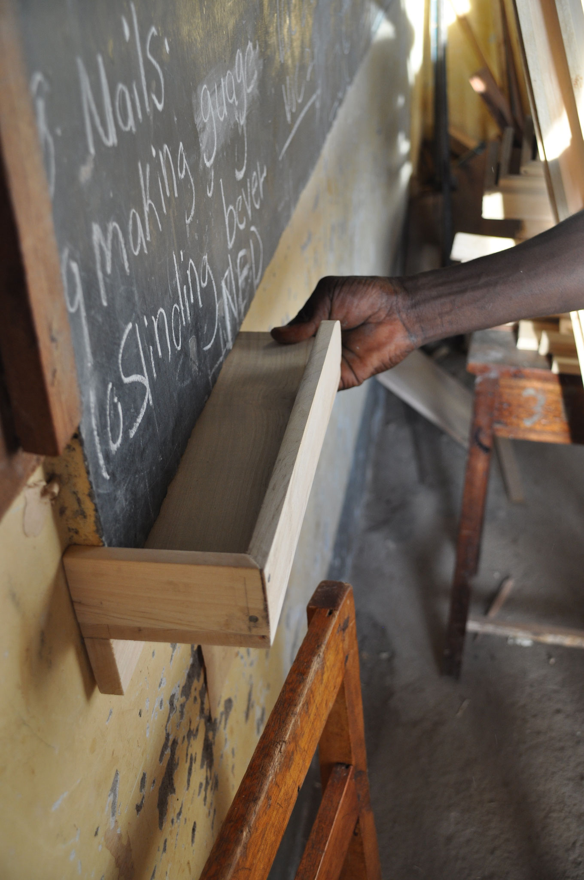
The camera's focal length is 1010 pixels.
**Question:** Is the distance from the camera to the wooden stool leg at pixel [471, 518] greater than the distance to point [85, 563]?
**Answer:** yep

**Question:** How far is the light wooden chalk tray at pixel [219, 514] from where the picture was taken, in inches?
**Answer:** 31.9 in

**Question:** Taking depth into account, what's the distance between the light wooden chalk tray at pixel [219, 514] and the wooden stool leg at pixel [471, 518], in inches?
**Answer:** 34.7 in

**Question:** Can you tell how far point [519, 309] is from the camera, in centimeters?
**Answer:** 111.3 cm

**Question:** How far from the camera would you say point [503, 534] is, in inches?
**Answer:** 79.9 in

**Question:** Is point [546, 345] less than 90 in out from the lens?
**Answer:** yep

